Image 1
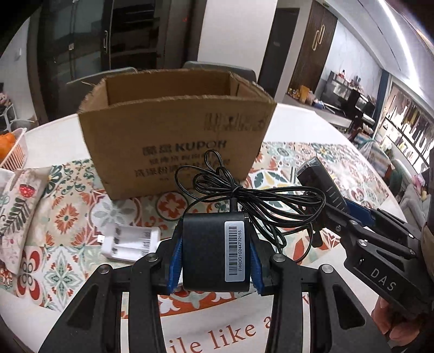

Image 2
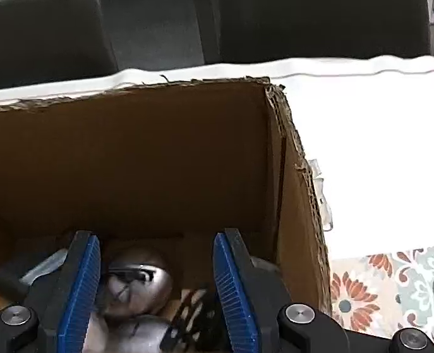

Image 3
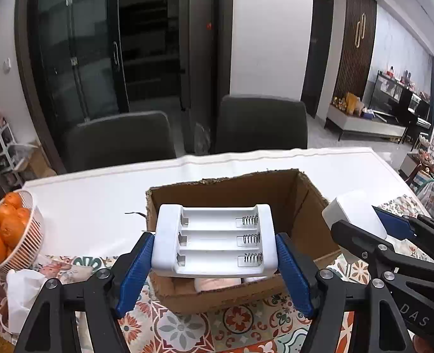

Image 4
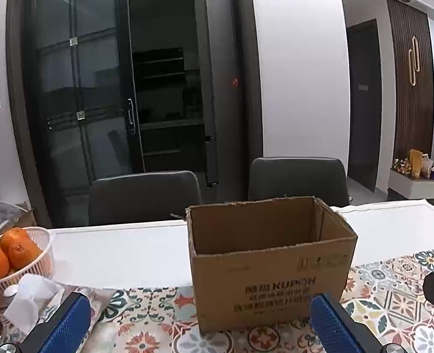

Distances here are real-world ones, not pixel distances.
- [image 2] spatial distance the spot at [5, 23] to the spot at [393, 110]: 0.59 m
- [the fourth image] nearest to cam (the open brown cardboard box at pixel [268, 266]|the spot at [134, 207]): The open brown cardboard box at pixel [268, 266]
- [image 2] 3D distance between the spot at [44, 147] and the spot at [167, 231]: 0.12 m
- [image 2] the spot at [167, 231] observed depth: 0.31 m
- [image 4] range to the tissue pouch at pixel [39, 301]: 0.29 m
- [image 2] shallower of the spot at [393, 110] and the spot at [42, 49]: The spot at [393, 110]
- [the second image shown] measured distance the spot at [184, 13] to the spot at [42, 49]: 1.84 m
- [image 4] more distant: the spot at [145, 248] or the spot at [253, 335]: The spot at [145, 248]
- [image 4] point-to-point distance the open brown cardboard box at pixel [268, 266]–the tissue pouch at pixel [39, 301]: 0.33 m
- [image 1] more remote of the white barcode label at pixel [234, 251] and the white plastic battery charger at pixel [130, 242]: The white plastic battery charger
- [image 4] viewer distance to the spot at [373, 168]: 2.89 m
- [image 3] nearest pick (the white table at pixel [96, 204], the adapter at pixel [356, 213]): The adapter
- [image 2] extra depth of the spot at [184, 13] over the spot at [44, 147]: 1.97 m
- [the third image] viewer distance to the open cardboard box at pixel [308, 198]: 0.27 m
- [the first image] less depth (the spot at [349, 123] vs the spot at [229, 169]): The spot at [229, 169]
